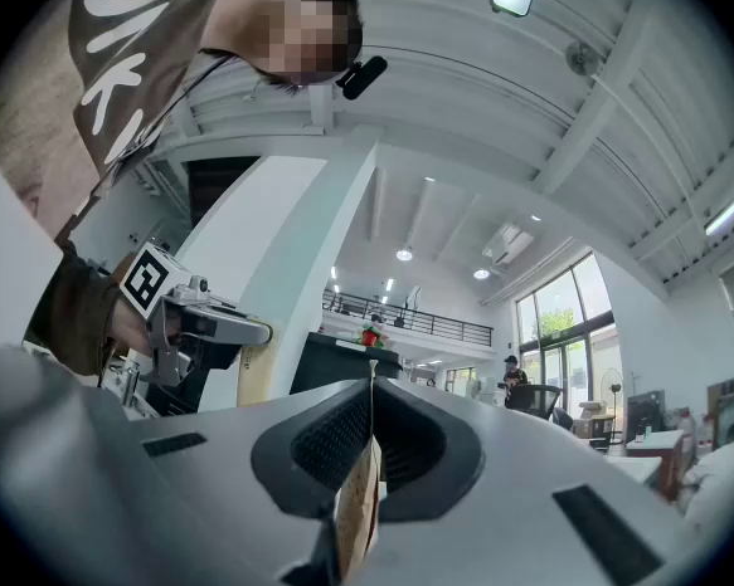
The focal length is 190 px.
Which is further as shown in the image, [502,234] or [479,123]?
[502,234]

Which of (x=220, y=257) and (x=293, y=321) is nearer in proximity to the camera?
(x=293, y=321)

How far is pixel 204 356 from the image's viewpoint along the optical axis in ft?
0.719

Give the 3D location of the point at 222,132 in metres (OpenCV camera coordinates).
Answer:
(-1.390, -1.496, 1.204)

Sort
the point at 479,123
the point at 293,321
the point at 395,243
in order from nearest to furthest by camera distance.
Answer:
the point at 293,321 → the point at 479,123 → the point at 395,243

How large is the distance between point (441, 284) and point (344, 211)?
241.92 inches

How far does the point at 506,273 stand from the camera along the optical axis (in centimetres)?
518.6

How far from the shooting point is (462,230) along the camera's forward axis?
5.086 m

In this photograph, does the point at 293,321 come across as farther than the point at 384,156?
No

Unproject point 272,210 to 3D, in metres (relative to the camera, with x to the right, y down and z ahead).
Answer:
(-0.631, -0.542, 1.132)

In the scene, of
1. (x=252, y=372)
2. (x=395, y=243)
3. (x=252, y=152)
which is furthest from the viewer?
(x=395, y=243)

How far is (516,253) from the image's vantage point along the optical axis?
14.892ft

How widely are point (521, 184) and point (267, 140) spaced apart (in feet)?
6.895

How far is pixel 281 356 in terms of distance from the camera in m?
0.541

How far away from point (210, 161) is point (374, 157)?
1967 millimetres

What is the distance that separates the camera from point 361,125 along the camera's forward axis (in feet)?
3.881

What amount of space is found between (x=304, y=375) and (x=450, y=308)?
618.6 cm

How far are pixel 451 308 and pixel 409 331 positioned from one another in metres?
1.680

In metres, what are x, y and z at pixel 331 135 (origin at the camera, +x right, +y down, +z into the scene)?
(-0.276, -1.192, 1.172)

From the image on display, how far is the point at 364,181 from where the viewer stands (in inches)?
42.82

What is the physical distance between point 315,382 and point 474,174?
1.640 meters

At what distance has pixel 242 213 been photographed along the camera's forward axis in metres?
1.103

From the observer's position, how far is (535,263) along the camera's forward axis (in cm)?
398.2
